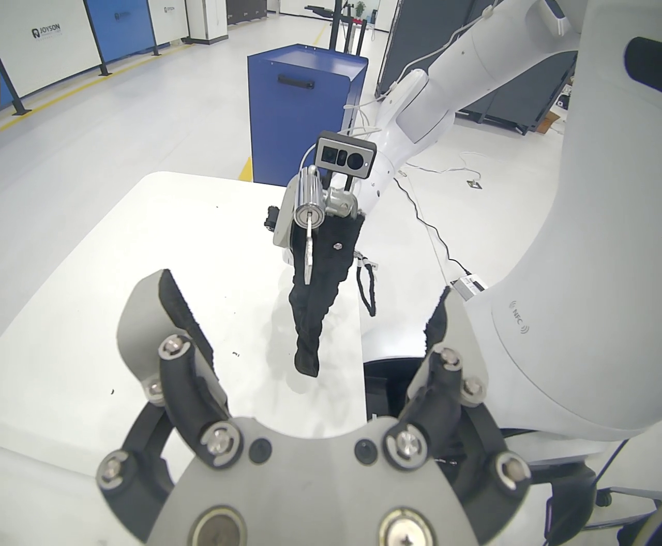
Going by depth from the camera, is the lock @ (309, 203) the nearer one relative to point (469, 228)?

Yes

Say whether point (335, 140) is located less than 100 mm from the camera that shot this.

No

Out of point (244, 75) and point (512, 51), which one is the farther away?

Point (244, 75)

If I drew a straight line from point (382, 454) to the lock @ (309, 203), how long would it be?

Approx. 128 mm

